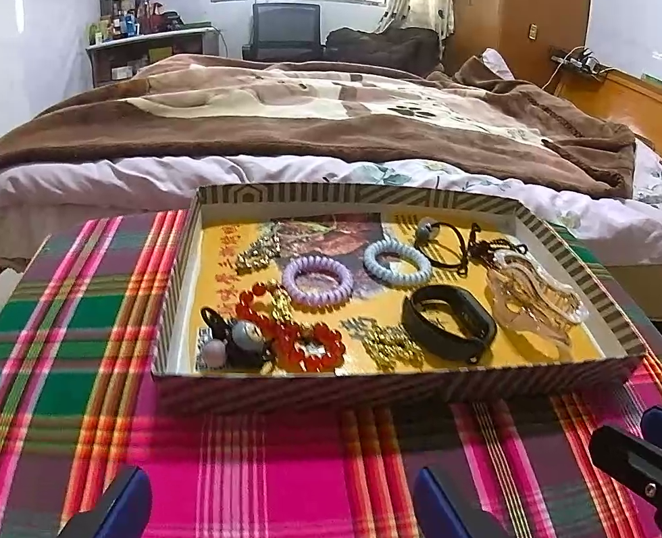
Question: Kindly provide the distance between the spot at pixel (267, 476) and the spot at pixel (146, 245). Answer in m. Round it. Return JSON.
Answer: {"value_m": 0.24}

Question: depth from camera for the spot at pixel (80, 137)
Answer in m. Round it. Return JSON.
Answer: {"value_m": 0.66}

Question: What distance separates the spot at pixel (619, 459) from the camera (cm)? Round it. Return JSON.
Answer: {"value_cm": 12}

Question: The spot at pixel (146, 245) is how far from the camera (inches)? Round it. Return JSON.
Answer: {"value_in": 13}

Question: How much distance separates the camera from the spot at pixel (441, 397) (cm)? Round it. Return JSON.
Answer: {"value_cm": 22}

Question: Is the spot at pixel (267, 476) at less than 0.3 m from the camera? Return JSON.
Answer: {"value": true}

